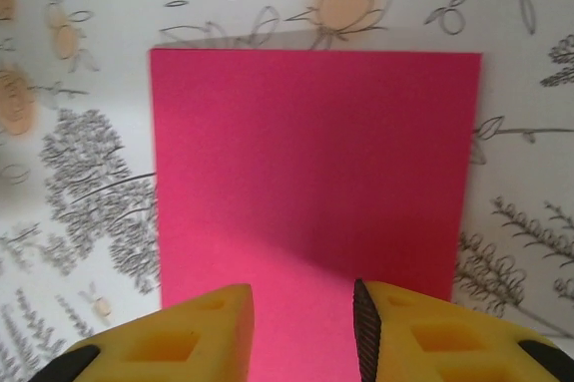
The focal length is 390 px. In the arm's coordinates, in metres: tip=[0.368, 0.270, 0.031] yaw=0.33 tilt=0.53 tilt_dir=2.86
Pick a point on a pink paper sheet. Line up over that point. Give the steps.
Pink paper sheet: at (312, 167)
Spot straight below the gripper: (331, 271)
Offset right in the picture ≈ -0.006 m
Offset up in the picture ≈ 0.029 m
Picture right, in the arm's axes = (cos(yaw), sin(yaw)) = (cos(0.33), sin(0.33)) = (0.946, 0.324)
Picture up, in the arm's axes = (-sin(yaw), cos(yaw)) = (-0.324, 0.946)
Move = offset right × picture right + offset up × picture up = -0.006 × (0.946, 0.324) + 0.029 × (-0.324, 0.946) = (-0.015, 0.025) m
Goal = tip + move = (0.368, 0.270) + (-0.015, 0.025) = (0.353, 0.295) m
Length of the move = √((-0.015)² + 0.025²) = 0.029 m
Lined up before moving (within 0.02 m)? 0.029 ≥ 0.02, so no
